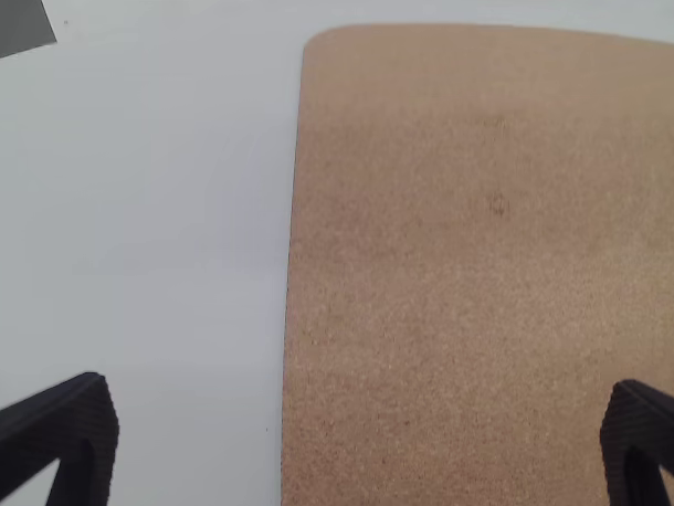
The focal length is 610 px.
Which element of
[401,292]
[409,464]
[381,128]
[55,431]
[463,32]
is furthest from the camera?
[463,32]

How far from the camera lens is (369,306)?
12.41 inches

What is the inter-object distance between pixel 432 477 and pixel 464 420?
3.3cm

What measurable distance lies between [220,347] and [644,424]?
25.4 cm

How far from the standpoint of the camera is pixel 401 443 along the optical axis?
27.3 cm

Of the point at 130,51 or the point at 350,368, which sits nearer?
the point at 350,368

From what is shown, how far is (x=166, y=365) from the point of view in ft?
1.000

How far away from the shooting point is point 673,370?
27.9cm

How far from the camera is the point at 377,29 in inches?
17.63

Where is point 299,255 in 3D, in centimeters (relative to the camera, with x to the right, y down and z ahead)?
(-2.0, 0.1, 33.6)

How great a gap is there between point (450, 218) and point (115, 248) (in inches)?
7.89

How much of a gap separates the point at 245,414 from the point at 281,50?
0.279 metres

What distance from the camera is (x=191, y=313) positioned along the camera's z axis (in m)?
0.321

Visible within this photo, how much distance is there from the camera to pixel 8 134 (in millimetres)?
423

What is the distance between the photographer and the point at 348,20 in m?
0.459

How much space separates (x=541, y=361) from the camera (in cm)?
29.1

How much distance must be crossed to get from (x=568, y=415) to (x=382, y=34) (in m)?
0.312

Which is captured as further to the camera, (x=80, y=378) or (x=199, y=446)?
(x=199, y=446)

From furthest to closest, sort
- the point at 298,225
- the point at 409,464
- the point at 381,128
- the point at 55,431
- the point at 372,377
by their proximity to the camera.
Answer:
the point at 381,128, the point at 298,225, the point at 372,377, the point at 409,464, the point at 55,431

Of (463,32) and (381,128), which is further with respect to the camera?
(463,32)

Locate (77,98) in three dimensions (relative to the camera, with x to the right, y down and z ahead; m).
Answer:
(-0.211, -0.125, 0.435)

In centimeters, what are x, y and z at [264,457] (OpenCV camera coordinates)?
(-3.5, 9.7, 27.5)

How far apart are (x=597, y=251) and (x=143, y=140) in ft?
0.997
